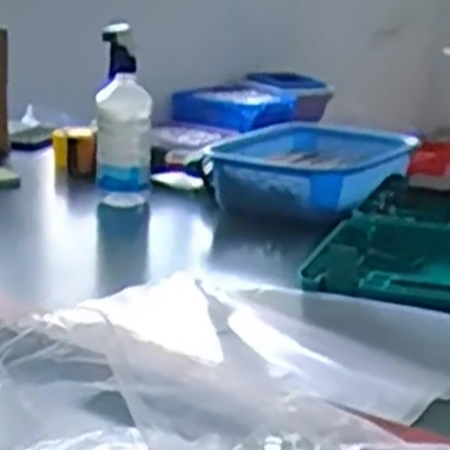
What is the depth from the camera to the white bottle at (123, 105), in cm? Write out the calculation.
Edges: (123, 22), (123, 209)
Actual span across the view ≈ 22.9 cm
Apparent span = 209 - 22 = 187 px
Focal length ≈ 1010 px
Distance from the camera = focal length · actual span / apparent span = 1010 · 22.9 / 187 = 123.7 cm
